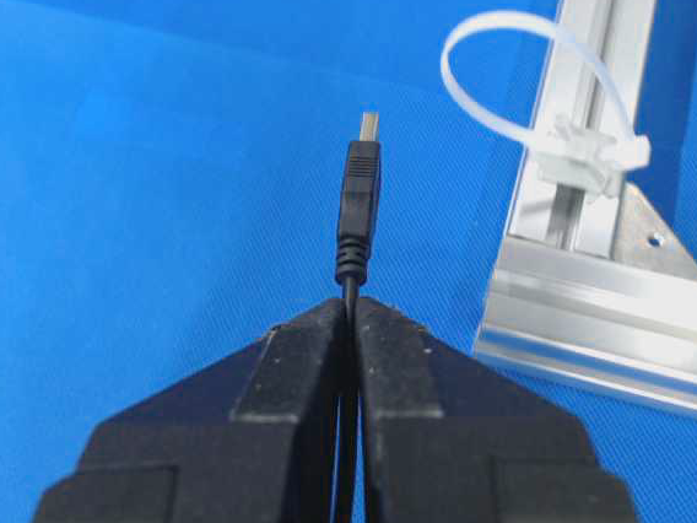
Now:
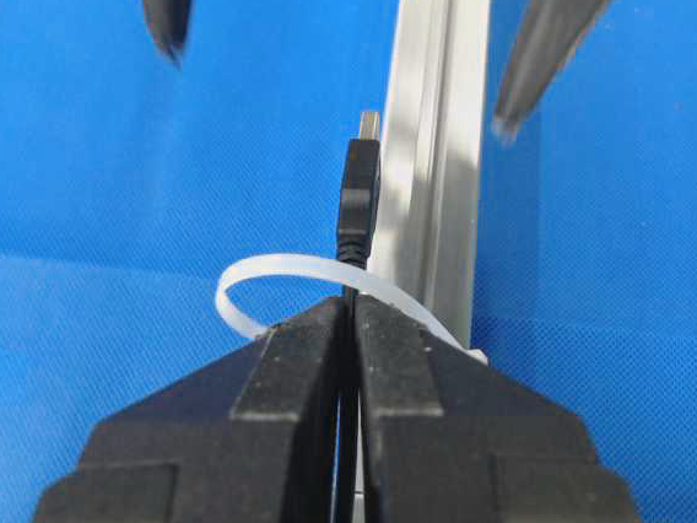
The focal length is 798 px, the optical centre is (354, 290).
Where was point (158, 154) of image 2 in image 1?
out of view
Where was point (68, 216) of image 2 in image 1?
[282, 21]
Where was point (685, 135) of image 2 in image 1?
out of view
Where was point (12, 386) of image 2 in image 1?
[232, 148]
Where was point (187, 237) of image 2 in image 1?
[382, 49]
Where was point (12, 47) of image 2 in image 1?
out of view
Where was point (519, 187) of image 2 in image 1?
[681, 39]
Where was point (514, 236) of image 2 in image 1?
[671, 79]
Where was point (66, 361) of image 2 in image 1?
[276, 134]
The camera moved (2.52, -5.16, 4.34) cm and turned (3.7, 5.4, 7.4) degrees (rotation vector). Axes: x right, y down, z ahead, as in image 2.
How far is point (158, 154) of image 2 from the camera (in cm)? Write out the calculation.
Match in image 1: out of view, so can't triangulate
Depth ≈ 26.8 cm
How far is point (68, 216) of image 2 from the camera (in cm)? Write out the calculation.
Match in image 1: (282, 21)
Lens distortion: small
Corrected for the turn = (282, 21) rotated by (-3.7, -5.4, -7.4) degrees = (177, 90)
Disparity in y = 90 - 216 = -126 px
Pixels from centre = 90 - 290 = -200 px
Depth = (focal length × move down - pixels from centre × move ahead) / disparity = (798 × (-5.16) - (-200) × 4.34) / (-126) = (-4117.68 - (-868)) / (-126) = -3249.68 / (-126) = 25.8 cm
